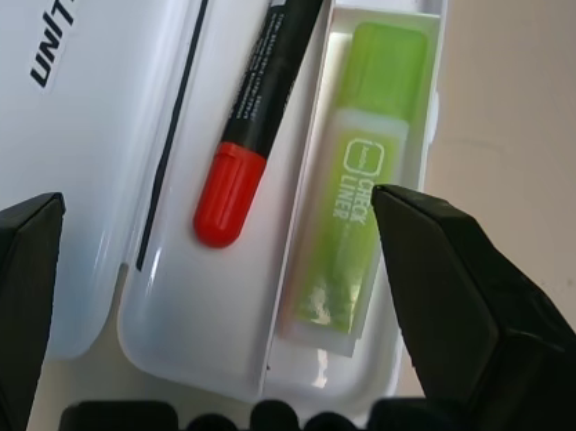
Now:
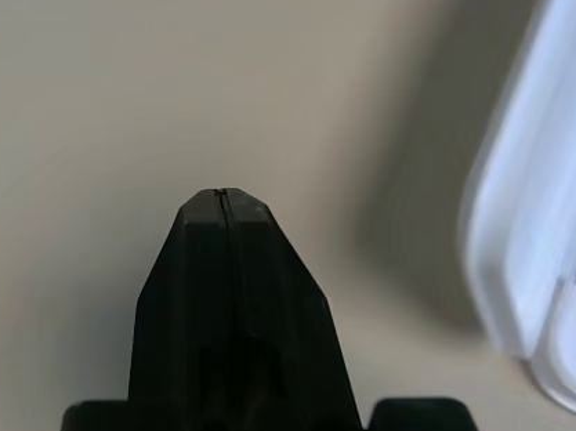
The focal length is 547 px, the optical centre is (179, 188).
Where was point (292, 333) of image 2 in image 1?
on the gripper
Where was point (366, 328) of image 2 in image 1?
out of view
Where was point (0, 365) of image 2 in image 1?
out of view
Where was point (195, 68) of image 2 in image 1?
out of view
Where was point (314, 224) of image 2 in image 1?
out of view
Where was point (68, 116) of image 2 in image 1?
out of view
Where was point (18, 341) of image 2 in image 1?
out of view
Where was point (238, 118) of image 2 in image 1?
out of view
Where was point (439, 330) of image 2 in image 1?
hidden
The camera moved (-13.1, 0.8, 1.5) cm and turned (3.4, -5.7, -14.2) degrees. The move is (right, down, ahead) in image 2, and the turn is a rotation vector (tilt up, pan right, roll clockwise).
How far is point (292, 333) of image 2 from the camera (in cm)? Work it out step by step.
Same point in image 1: it moves with the camera, so can't triangulate
Estimated depth ≈ 7.6 cm
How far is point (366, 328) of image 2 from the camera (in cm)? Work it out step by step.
Same point in image 1: out of view, so can't triangulate
Estimated depth ≈ 16.9 cm
